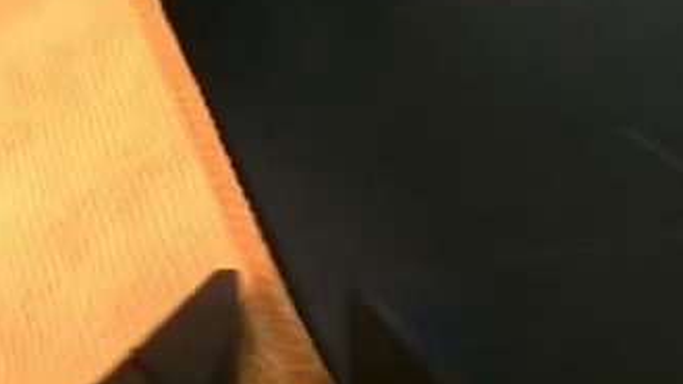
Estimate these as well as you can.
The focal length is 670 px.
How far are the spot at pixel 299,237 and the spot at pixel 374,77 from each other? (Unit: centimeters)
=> 3.3 centimeters.
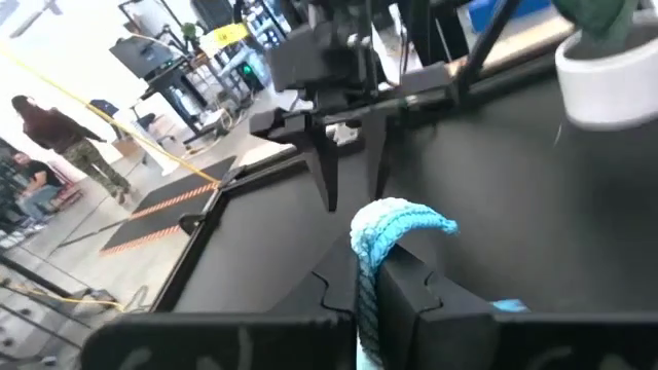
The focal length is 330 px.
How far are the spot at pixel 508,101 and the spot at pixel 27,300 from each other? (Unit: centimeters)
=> 346.9 centimeters.
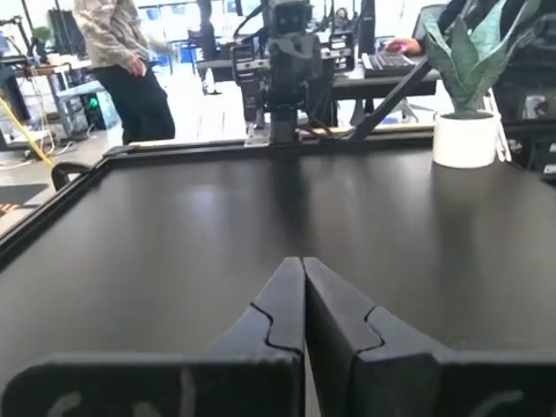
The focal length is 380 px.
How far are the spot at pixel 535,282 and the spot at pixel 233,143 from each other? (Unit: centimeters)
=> 57.1 centimeters.
